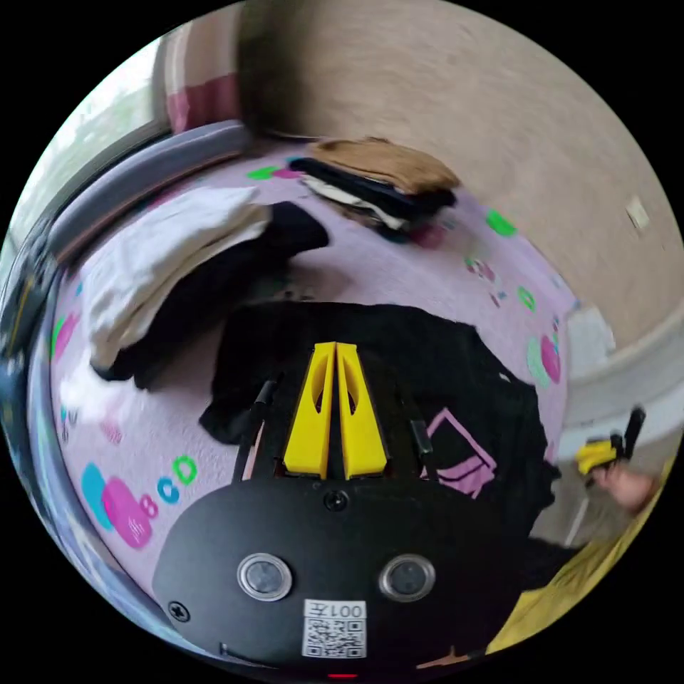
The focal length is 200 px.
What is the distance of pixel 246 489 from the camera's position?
4.6cm

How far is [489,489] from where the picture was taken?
263 mm

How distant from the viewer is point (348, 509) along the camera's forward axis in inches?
1.73

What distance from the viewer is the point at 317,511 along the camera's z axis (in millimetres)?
43

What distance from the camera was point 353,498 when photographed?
0.047m

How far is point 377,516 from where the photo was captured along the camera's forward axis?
42 mm

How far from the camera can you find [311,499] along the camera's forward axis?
0.046 metres
